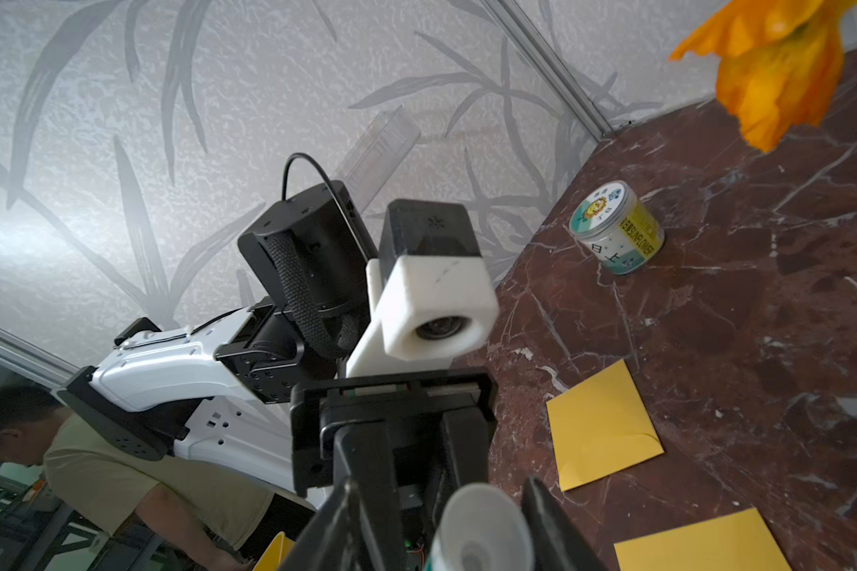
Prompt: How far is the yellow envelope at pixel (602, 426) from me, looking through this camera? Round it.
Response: 36 centimeters.

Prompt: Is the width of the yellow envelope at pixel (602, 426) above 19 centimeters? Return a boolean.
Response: False

